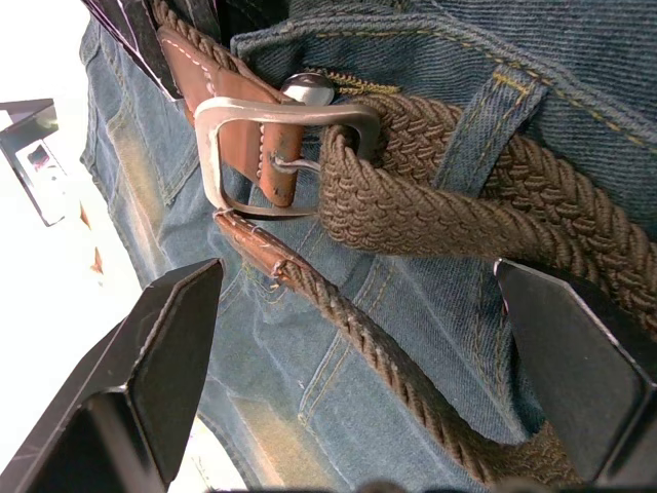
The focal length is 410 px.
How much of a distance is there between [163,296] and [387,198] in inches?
1.96

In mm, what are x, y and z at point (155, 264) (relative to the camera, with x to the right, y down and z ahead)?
(-176, 18, 408)

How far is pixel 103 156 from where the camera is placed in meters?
0.441

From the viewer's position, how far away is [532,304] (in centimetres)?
8.5

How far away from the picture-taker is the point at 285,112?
0.094m

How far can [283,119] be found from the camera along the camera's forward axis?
0.312 ft

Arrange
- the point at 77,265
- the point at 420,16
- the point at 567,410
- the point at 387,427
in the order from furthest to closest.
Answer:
the point at 77,265 > the point at 387,427 > the point at 420,16 > the point at 567,410

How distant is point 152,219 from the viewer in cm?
34.6

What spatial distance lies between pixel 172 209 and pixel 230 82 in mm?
216

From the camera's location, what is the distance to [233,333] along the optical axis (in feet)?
0.934

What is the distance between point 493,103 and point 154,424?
0.094 m

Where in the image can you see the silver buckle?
(209, 154)

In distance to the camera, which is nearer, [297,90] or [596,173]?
[596,173]

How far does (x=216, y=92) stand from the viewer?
0.111 meters

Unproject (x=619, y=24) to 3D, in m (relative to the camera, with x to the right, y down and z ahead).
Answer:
(0.058, -0.044, 0.079)

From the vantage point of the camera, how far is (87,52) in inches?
13.48

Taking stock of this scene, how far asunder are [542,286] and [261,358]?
0.222m

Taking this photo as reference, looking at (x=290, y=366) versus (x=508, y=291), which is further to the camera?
(x=290, y=366)
